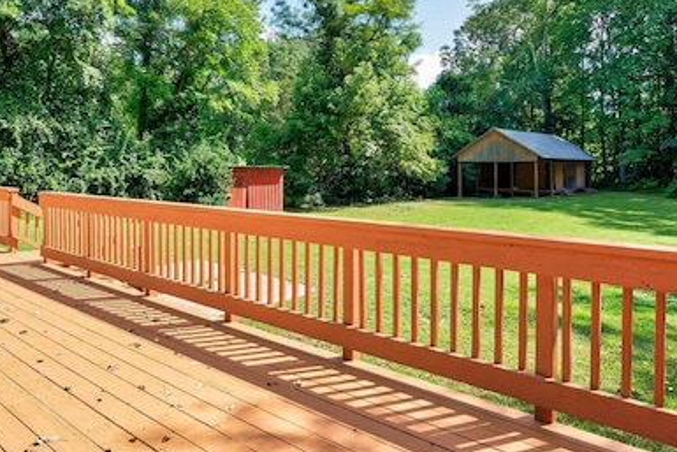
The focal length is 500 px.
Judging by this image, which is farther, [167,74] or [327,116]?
[327,116]

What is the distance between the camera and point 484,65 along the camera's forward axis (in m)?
31.6

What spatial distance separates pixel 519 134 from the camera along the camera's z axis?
73.6 feet

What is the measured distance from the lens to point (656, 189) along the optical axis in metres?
23.6

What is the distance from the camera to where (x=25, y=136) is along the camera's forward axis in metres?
12.0

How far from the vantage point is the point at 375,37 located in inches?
757

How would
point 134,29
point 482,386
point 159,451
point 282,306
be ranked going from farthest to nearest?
point 134,29 > point 282,306 > point 482,386 > point 159,451

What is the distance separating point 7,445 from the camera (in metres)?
2.25

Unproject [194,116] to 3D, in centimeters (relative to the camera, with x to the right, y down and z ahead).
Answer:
(-479, -365, 1590)

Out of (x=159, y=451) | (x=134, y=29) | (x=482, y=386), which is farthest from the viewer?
(x=134, y=29)

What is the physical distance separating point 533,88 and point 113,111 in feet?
79.1

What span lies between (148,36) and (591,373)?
1608cm

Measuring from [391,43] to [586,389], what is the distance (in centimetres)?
1878

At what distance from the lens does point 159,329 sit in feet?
12.8

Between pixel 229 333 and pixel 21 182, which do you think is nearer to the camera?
pixel 229 333

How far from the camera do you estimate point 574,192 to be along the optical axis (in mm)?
24049

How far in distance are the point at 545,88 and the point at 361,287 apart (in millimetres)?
29797

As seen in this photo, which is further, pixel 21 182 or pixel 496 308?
pixel 21 182

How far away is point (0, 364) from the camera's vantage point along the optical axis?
3.15 m

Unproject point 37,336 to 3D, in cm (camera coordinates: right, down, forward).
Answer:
(-221, 79, 366)

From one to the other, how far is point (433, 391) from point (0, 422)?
2210 millimetres

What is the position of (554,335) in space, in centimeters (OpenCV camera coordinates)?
(100, 49, 243)

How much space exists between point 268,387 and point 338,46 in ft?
58.5
